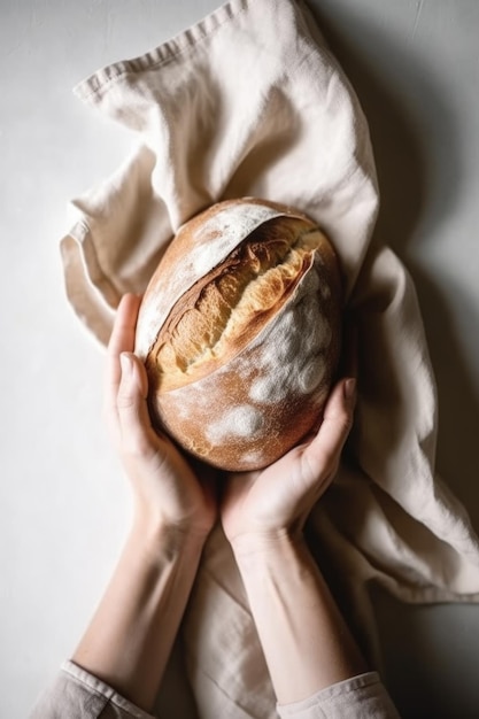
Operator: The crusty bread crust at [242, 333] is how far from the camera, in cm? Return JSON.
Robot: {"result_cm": 74.8}
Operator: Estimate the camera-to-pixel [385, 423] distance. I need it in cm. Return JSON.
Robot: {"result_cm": 82.2}
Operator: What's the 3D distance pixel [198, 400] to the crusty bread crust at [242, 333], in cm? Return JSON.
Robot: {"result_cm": 5.8}
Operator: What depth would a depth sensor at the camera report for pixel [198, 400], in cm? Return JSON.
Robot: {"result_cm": 75.4}
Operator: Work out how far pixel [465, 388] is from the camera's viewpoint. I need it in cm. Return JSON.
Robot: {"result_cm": 86.1}
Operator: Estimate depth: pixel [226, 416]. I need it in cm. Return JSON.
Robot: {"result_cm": 75.7}
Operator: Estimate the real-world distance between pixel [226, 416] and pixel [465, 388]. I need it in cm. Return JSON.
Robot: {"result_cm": 22.2}
